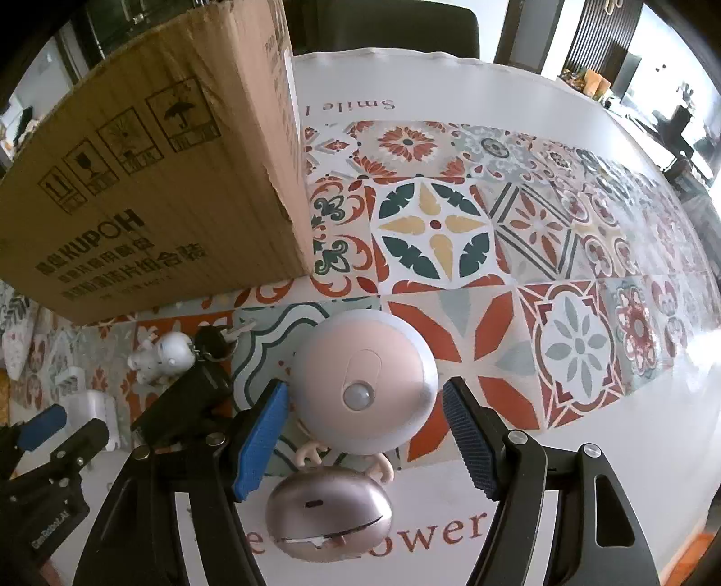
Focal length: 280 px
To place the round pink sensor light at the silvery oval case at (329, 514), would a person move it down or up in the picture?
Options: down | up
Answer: down
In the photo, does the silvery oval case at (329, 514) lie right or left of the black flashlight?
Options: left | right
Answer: right
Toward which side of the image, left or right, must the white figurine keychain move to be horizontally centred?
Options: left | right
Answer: right
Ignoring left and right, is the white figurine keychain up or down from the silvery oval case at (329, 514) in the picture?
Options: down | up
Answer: up
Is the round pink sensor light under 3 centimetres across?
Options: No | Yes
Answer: No
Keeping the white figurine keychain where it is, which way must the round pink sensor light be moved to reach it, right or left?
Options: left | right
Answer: left
